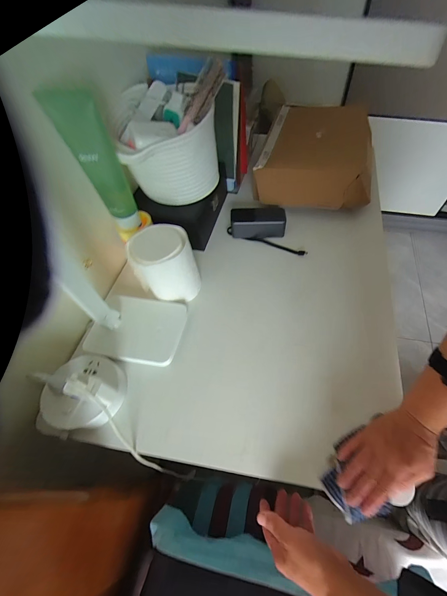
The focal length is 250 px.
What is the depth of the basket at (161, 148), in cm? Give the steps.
Edge pixels: (117, 154), (217, 154)
Real size ≈ 20.1 cm
Size in pixels = 217 - 117 = 100 px
Depth = focal length * real size / size in pixels = 250 * 20.1 / 100 = 50.2 cm
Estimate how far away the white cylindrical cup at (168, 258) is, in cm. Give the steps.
Edge pixels: (163, 224), (163, 301)
Real size ≈ 14.4 cm
Size in pixels = 301 - 224 = 77 px
Depth = focal length * real size / size in pixels = 250 * 14.4 / 77 = 46.8 cm
